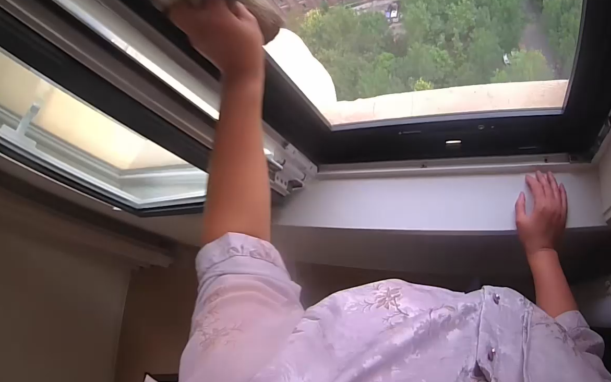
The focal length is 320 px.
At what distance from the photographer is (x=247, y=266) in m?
0.316

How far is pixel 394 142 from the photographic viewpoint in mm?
590

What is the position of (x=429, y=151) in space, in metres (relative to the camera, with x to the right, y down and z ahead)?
(0.234, -0.072, 0.577)

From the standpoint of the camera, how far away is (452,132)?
0.547 meters

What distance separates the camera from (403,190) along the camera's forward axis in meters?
0.588

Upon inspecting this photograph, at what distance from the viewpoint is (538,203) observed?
16.75 inches

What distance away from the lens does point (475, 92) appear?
0.628 m

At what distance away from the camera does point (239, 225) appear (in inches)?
14.21

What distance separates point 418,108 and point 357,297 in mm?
515

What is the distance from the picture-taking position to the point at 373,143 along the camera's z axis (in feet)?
1.990

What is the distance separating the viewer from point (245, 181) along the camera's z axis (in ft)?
1.196

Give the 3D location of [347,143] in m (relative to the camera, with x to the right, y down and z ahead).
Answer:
(0.081, -0.092, 0.616)

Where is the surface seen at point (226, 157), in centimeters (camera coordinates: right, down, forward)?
(-9.0, -3.8, 35.8)

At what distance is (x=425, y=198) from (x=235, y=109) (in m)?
0.379
